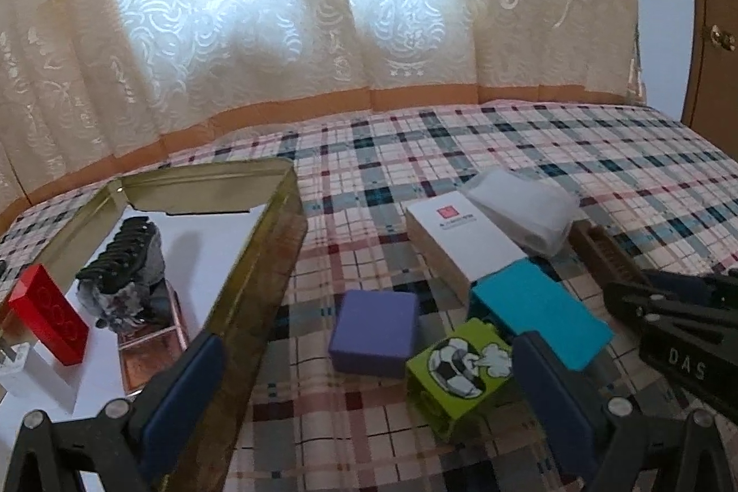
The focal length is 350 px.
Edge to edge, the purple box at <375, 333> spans 4 cm.
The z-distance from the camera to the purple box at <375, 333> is 15 cm.
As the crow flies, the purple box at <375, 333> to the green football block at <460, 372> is 5 cm.
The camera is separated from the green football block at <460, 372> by 12 cm.
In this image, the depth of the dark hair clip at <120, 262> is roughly 14 cm.
